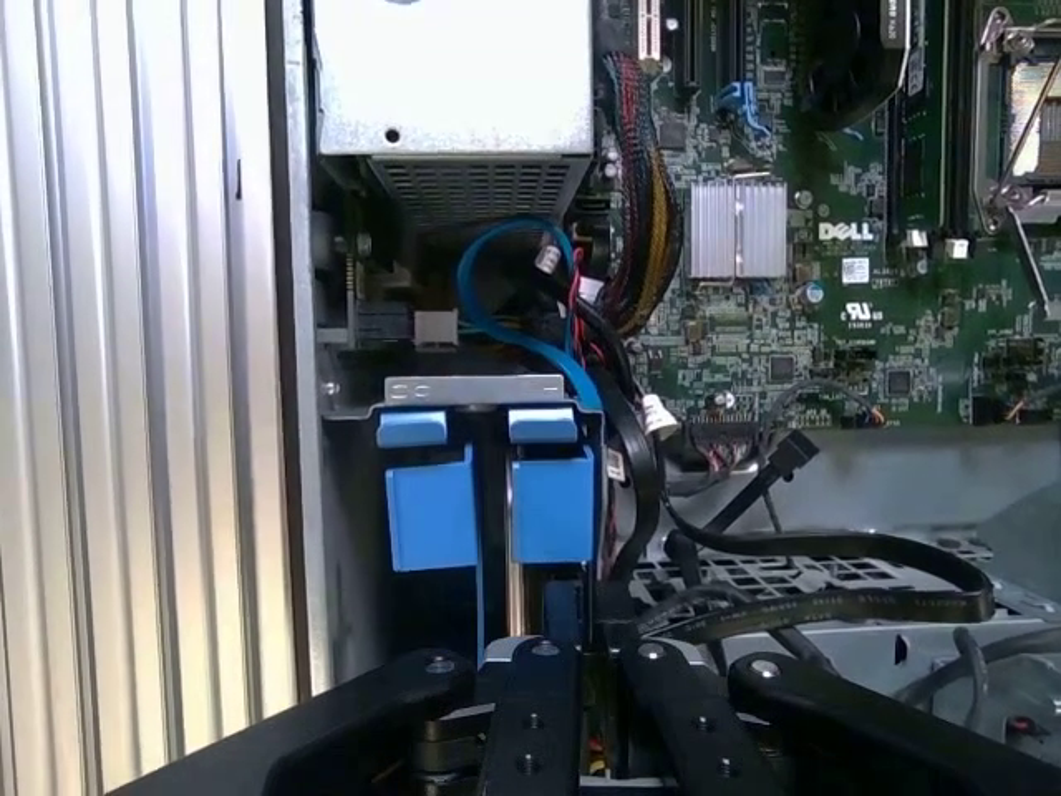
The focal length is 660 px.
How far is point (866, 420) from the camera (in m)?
0.302
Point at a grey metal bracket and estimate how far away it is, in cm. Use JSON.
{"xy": [471, 390], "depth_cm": 16.1}
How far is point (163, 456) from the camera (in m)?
0.306
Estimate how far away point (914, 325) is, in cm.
30.6
